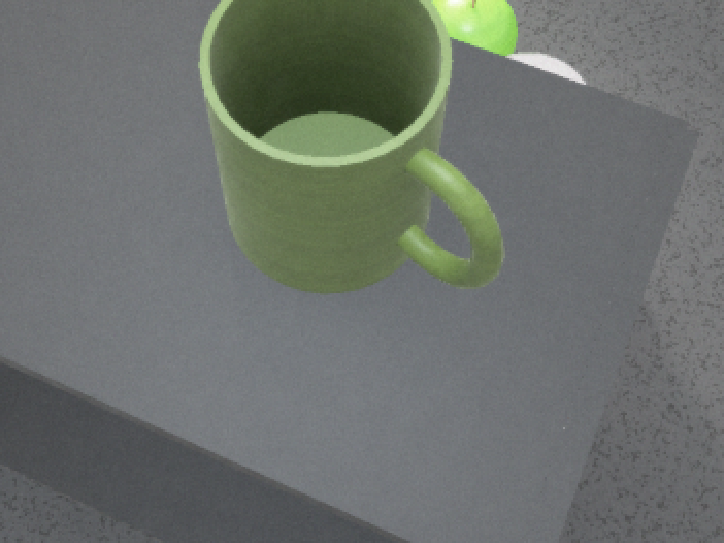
Point [475, 102] or point [1, 424], which one's closer?
a. point [1, 424] b. point [475, 102]

b.

Could you tell me how far apart point [549, 535] and the mug near [337, 96] really are?
a. 172 mm b. 35 mm c. 60 mm d. 101 mm

a.

How far into the scene is point [34, 446], counting from the camera?
a. 1198 mm b. 710 mm

b.

Find the distance between the mug near [337, 96] and the camera.
a. 241 mm b. 444 mm

b.

What's the distance to point [506, 50] from the camera position?
a. 2101 mm b. 790 mm c. 1288 mm d. 3427 mm

b.

In this picture, how far from the camera is point [112, 217]?
a. 1074 mm b. 688 mm c. 1677 mm d. 441 mm

d.

